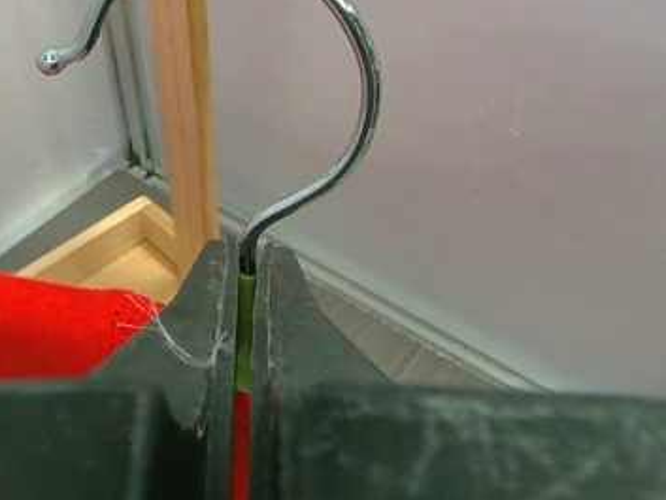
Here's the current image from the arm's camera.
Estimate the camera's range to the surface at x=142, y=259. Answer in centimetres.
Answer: It's about 75.3cm away.
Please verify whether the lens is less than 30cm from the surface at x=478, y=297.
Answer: No
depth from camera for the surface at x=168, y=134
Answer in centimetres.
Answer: 55.9cm from the camera.
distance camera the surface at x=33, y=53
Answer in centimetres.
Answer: I'd estimate 70.8cm.
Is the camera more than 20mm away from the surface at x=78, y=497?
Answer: Yes
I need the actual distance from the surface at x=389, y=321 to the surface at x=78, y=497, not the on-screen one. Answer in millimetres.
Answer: Somewhere around 699mm.
